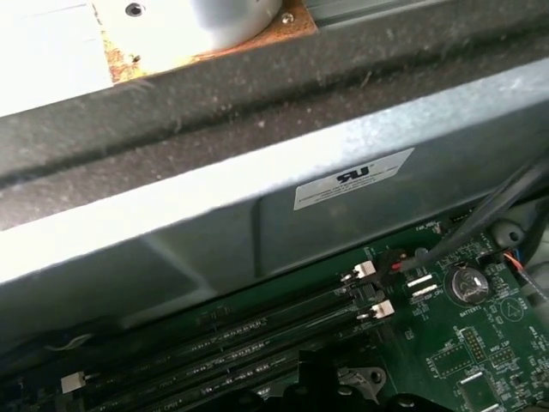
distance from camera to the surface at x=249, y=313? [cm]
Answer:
Roughly 17.5 cm from the viewpoint.
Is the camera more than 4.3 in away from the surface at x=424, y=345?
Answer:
yes
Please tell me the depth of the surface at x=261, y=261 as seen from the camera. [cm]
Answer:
The surface at x=261, y=261 sits about 14.1 cm away.
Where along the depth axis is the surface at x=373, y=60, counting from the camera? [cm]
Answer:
Close to 4.2 cm.
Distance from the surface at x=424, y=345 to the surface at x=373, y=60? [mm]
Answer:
~171 mm
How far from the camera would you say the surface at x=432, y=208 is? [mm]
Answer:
Looks like 178 mm.
